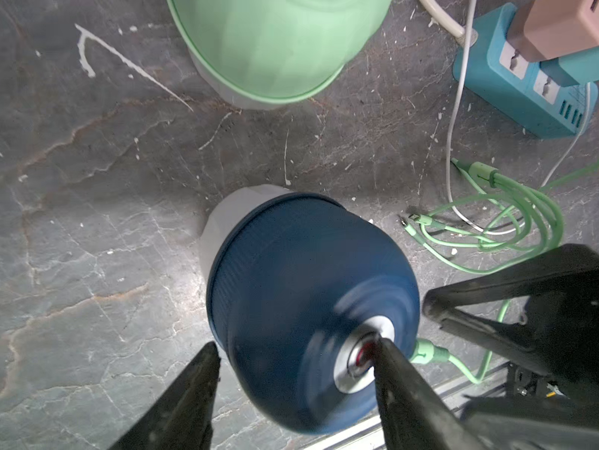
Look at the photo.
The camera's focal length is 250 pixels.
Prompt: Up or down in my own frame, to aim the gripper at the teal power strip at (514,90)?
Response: Up

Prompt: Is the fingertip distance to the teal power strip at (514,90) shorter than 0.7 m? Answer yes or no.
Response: Yes

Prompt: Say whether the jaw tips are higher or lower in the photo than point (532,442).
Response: Higher

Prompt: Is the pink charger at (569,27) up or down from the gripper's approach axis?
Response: Up

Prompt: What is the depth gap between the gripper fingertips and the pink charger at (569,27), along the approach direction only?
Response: Roughly 5.8 in

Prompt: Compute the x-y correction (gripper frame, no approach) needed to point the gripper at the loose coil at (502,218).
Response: Right: 9.0 in; down: 1.6 in

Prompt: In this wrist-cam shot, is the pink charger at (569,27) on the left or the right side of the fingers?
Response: Right

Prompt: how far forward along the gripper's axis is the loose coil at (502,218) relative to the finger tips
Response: Roughly 7.3 in

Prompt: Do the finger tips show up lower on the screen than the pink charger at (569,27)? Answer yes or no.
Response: Yes

